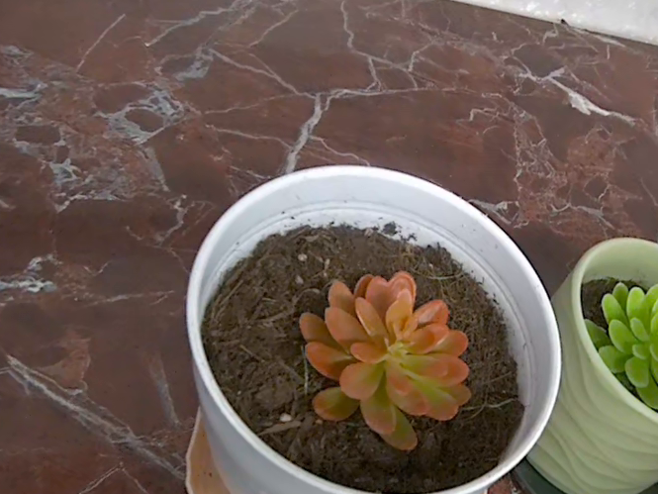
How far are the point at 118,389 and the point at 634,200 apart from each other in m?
0.378

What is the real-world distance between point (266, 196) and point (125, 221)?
14.9 centimetres

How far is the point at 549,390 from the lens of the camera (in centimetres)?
21.8

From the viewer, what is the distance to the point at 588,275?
0.997 feet

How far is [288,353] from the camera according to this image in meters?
0.238

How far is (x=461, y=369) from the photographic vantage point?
0.234m

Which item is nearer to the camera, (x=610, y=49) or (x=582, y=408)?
(x=582, y=408)

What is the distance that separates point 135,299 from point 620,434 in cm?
24.0

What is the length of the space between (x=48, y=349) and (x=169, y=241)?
7.8cm

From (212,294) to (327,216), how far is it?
0.058m

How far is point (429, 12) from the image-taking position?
1.834 feet

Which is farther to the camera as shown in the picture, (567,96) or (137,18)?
(567,96)

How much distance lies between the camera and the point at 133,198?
38.8 centimetres

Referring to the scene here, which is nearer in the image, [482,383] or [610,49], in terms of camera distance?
[482,383]

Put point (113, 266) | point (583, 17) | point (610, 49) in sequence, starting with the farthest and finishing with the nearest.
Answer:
point (583, 17) → point (610, 49) → point (113, 266)

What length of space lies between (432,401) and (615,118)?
0.401 m

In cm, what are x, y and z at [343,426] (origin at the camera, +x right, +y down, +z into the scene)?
(0.7, 5.8, 22.9)

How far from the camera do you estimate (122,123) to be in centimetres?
41.8

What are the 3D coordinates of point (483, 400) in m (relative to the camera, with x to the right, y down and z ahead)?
(0.059, 0.055, 0.243)

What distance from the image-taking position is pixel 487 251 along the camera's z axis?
0.266 metres

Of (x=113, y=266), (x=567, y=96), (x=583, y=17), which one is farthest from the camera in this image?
(x=583, y=17)

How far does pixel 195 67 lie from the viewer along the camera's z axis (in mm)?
458

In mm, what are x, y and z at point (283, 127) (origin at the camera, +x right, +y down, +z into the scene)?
(-24, -70, 444)
